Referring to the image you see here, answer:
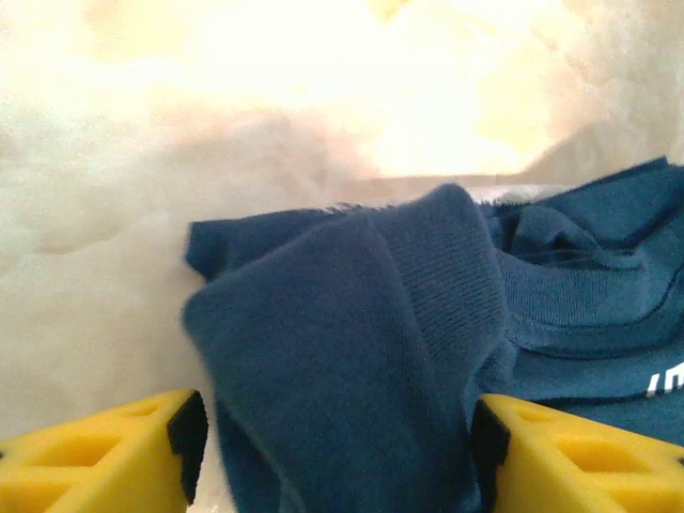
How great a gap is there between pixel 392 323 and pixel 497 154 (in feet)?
0.367

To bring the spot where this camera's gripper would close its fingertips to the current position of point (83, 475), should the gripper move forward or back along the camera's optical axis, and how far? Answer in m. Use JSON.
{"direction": "back", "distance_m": 0.034}

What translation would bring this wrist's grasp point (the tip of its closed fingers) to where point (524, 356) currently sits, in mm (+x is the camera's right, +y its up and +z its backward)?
(53, 7, -25)

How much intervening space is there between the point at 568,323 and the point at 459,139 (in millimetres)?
75

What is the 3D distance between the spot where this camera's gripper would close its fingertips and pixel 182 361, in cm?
4.4

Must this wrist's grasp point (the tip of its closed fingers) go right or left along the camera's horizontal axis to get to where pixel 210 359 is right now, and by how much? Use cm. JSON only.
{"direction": "left", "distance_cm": 2.5}

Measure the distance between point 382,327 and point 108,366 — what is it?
69 mm

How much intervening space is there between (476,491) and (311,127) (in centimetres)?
10.6

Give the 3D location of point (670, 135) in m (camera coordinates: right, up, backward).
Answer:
(0.180, 0.067, -0.223)

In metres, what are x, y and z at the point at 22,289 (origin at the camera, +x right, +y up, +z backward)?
(-0.072, -0.007, -0.095)

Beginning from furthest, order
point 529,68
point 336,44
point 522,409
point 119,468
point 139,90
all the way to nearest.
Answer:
1. point 529,68
2. point 336,44
3. point 139,90
4. point 522,409
5. point 119,468

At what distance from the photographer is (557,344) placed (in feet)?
0.394

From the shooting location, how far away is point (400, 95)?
14.5 cm

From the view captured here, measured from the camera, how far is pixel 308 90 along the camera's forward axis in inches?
5.11

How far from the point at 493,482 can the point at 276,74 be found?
119mm

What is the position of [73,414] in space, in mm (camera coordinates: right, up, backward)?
(-62, -36, -98)

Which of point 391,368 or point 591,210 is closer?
point 391,368

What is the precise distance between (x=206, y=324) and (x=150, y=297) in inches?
1.36

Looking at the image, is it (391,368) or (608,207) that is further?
(608,207)

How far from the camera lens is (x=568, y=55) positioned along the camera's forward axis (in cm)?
18.8

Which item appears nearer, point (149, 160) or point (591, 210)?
point (149, 160)

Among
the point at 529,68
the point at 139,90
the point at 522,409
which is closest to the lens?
the point at 522,409

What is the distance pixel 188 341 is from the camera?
0.111 metres

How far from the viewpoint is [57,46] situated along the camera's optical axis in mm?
101

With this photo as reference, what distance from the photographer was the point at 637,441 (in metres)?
0.069

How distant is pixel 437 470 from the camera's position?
0.273 feet

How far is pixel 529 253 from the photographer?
0.137m
